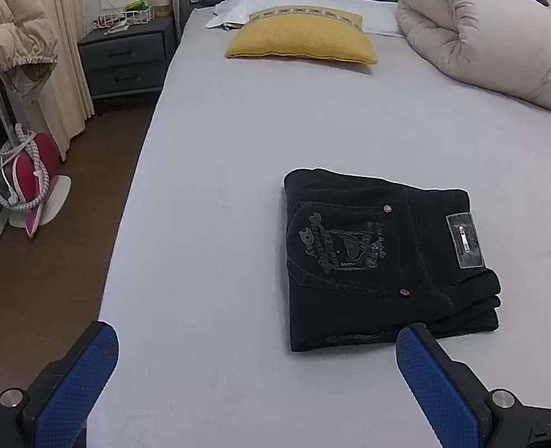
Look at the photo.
- Give an estimate of the distance between the spot at (505, 309) and the spot at (238, 368). (Unit: meters) Roughly is fine. Digits only.
= 0.26
- Which has the lower depth value, the spot at (238, 368) or the spot at (430, 291)?
= spot at (238, 368)
- Tell me the distance between the camera and the spot at (329, 354). (Unit: meters) Roughly is fine. Digits only.
= 0.24
- Answer this for the image: the spot at (505, 309) closer to the camera than the spot at (131, 50)? True or false?
= True.
- How far is the spot at (102, 199) from where the picture was taken, in meters? Roughly is fine. Digits only.
= 1.30
